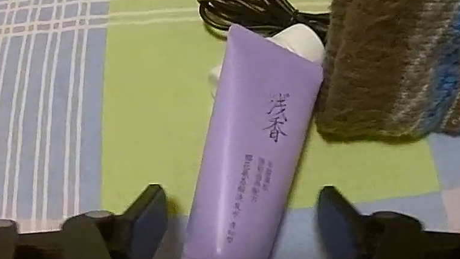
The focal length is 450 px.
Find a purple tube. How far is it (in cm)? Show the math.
Location: (266, 86)
Endpoints: (200, 168), (289, 188)
Span in pixels = √((289 − 200)² + (188 − 168)²) = 91 px
Physical span ≈ 3.3 cm
Distance from the camera = focal length × physical span / span in pixels = 450 × 3.3 / 91 = 16.3 cm
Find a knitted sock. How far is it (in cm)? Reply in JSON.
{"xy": [434, 43], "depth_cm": 15.5}
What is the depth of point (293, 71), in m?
0.173
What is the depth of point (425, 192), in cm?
18.6
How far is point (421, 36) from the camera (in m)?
0.152
